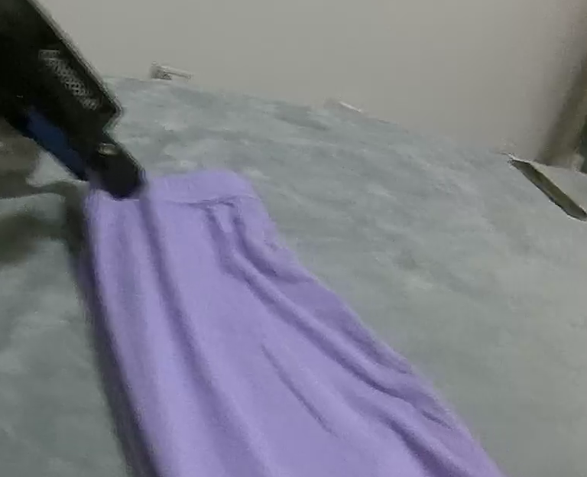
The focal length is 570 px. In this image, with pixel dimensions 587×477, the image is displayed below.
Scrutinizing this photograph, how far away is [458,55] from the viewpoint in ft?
5.901

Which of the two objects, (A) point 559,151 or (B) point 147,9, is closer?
(B) point 147,9

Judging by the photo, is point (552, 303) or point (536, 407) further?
point (552, 303)

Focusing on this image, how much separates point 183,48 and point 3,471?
4.098 ft

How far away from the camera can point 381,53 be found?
161.8 cm

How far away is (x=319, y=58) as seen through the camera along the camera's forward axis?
1.509 m

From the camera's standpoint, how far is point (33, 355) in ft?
0.656

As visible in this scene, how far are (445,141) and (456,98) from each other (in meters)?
1.142

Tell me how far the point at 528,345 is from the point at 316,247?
0.167 metres

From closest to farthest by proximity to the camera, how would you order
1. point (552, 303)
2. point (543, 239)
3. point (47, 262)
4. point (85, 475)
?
point (85, 475)
point (47, 262)
point (552, 303)
point (543, 239)

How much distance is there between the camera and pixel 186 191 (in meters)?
0.339

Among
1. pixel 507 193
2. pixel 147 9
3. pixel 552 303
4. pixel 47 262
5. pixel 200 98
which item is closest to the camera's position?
pixel 47 262

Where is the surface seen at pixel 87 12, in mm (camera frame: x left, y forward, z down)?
(408, 1100, -505)

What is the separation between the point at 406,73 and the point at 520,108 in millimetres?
695

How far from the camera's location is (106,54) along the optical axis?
1.177 meters

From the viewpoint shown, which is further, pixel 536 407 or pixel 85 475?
pixel 536 407

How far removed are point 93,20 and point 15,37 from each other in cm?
107.3

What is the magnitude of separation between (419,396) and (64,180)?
23.7 cm

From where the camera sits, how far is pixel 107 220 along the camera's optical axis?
281mm

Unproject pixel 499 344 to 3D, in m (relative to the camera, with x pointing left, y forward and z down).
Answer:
(-0.139, 0.358, 0.063)

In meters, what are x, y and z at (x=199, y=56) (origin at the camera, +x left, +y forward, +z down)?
(0.207, 1.307, -0.443)

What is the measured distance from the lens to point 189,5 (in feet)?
4.016

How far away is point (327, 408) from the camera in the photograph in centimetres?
23.5
